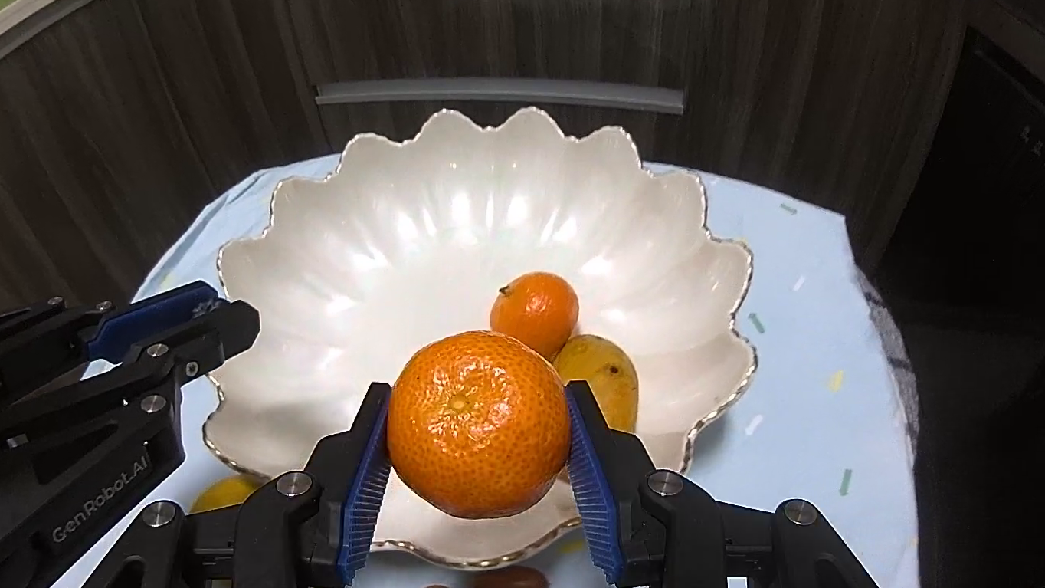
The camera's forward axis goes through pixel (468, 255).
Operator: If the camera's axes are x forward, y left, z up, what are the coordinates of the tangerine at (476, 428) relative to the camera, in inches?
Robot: (3.7, 0.0, -1.3)
